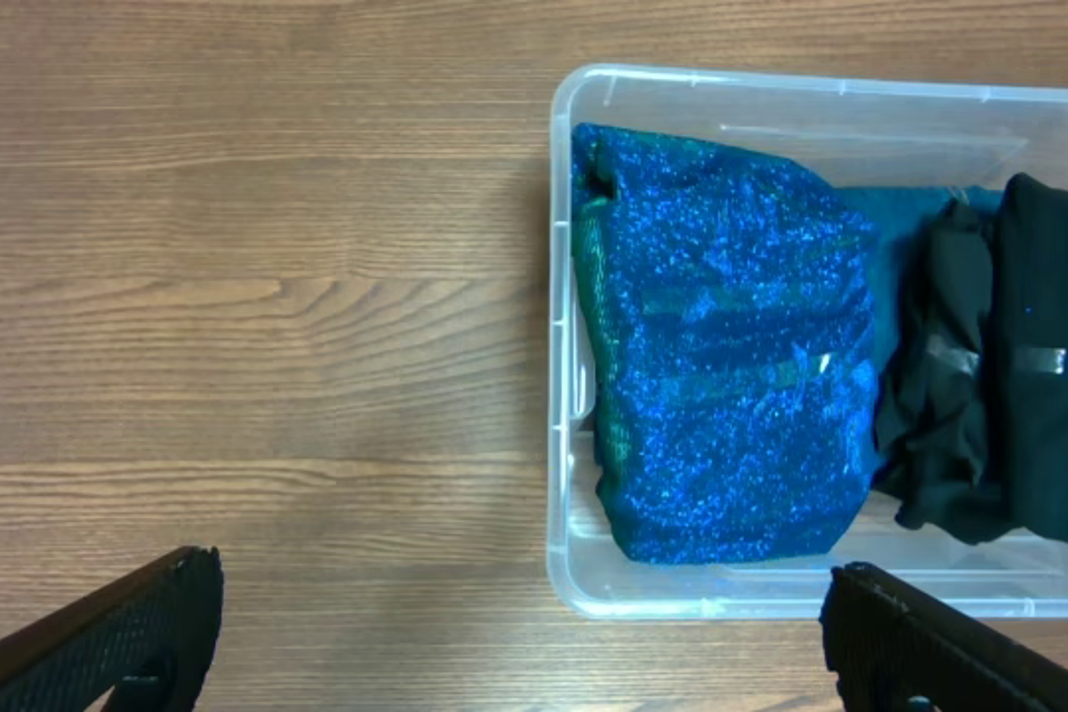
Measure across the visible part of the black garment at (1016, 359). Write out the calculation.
Real span ≈ 18.9 cm
Endpoints: (1016, 177), (1016, 525)
Apparent span = 525 - 177 = 348 px
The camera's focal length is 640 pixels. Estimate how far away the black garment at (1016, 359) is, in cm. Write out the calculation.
Distance = focal length × real span / apparent span = 640 × 18.9 / 348 = 34.8 cm
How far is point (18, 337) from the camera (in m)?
0.427
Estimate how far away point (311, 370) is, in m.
0.436
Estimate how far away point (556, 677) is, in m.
0.420
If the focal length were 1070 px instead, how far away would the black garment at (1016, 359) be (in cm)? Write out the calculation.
Distance = focal length × real span / apparent span = 1070 × 18.9 / 348 = 58.1 cm
